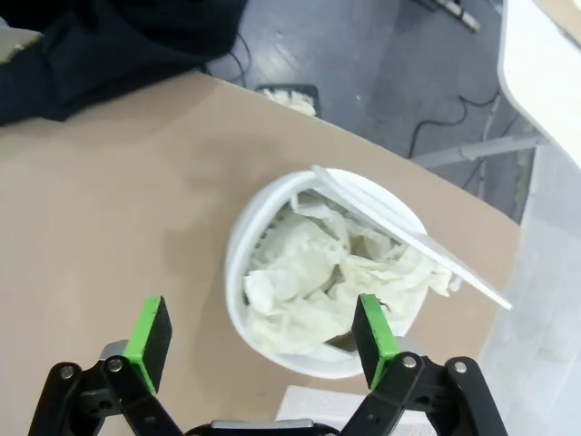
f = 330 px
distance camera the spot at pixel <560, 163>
Estimated at 123.0 cm.
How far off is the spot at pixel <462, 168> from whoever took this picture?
Close to 136.7 cm.
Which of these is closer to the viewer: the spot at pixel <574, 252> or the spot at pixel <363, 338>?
The spot at pixel <363, 338> is closer to the camera.
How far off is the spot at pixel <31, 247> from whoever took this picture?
Approximately 27.5 cm.
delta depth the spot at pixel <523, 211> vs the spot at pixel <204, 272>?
Around 110.2 cm, I think.
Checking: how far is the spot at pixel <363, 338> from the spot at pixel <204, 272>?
Approximately 22.7 cm.
